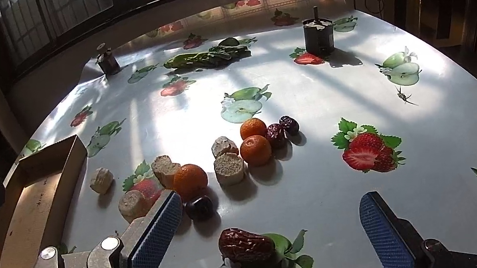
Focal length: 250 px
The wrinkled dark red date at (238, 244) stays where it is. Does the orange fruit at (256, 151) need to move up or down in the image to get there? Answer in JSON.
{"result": "down"}

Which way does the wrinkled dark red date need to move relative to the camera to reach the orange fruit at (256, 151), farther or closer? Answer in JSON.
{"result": "farther"}

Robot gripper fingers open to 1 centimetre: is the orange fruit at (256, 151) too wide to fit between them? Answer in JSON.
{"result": true}

